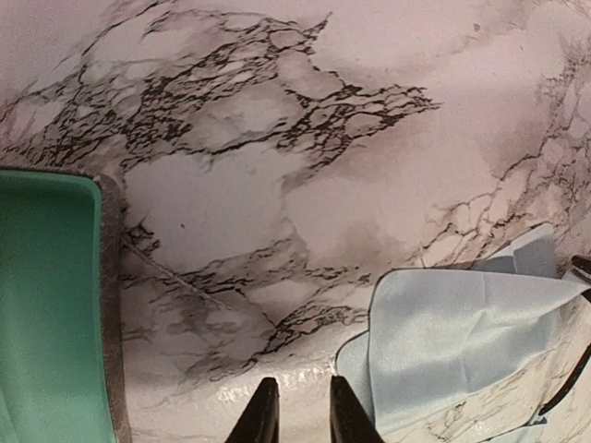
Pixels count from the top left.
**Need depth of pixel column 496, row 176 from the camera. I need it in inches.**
Its depth is about 4.8 in.

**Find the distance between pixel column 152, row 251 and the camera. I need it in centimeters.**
Estimated at 10.2 cm.

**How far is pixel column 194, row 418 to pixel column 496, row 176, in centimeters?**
It comes to 17.1 cm.

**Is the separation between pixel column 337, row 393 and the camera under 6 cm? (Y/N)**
N.

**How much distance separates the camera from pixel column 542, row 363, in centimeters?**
It's 14.3 cm away.

